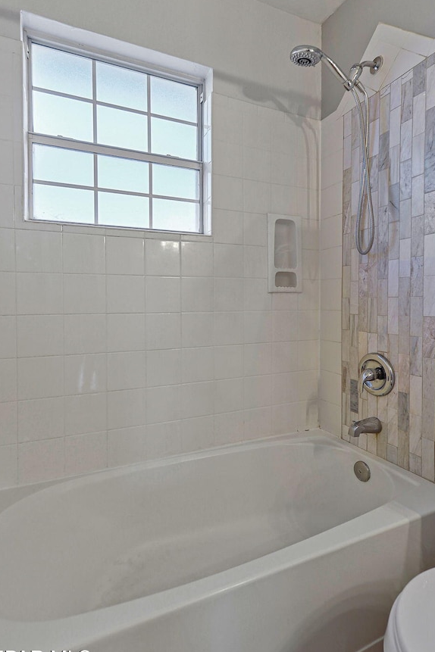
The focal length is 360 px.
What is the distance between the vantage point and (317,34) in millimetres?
1988

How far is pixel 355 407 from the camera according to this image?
6.00 ft

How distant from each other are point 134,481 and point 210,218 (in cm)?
125

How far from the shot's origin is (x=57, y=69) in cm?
159

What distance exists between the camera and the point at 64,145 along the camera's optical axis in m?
1.58

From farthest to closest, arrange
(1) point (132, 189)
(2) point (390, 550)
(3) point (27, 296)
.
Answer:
(1) point (132, 189) → (3) point (27, 296) → (2) point (390, 550)

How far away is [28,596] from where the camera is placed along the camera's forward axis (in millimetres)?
1140

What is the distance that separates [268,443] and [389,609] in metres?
0.79

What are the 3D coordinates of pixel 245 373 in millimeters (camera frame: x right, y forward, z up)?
(142, 1873, -246)

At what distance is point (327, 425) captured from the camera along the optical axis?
2.03 metres

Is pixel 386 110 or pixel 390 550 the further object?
pixel 386 110

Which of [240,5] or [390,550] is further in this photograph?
[240,5]

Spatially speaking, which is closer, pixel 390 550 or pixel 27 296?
pixel 390 550

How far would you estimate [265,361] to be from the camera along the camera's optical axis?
6.31 feet

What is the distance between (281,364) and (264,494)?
66cm

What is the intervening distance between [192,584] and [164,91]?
2026mm

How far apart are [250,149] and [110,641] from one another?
195 cm

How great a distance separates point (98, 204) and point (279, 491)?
5.33 feet

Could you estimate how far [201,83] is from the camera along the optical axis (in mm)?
1830

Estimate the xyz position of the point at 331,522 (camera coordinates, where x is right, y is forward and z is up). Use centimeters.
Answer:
(53, 169, -91)

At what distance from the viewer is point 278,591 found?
999 millimetres

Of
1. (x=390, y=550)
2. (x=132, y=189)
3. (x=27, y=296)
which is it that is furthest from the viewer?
(x=132, y=189)

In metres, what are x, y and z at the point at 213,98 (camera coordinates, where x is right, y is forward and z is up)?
(-0.02, 1.75, 1.09)
